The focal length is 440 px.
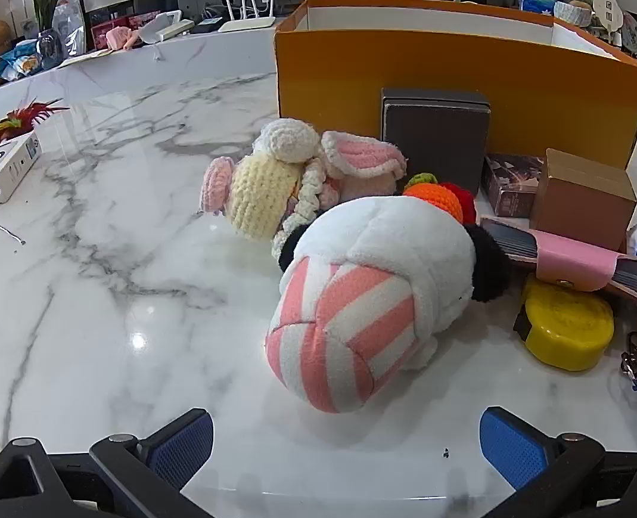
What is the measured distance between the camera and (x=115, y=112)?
0.534 m

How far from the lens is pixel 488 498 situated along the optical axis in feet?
0.486

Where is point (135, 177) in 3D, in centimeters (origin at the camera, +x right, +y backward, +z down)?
(-16.5, -37.5, -7.6)

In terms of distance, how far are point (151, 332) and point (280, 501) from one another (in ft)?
0.392

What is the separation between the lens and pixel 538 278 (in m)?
0.197

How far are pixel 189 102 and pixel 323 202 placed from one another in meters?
0.369

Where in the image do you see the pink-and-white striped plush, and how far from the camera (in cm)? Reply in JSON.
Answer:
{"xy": [364, 297], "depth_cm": 15.4}

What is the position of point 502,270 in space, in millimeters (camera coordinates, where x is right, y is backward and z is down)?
(84, -192, 4)

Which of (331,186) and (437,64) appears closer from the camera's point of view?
(331,186)

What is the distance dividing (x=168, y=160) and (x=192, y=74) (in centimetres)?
130.3

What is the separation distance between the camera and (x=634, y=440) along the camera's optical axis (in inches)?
6.11

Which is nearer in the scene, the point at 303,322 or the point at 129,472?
the point at 129,472

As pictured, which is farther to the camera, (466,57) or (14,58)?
(14,58)

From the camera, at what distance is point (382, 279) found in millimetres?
159

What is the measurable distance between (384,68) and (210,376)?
227mm

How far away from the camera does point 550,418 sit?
172 mm

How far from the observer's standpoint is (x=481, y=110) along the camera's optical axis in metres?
0.268

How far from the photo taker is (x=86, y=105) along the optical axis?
0.591 m
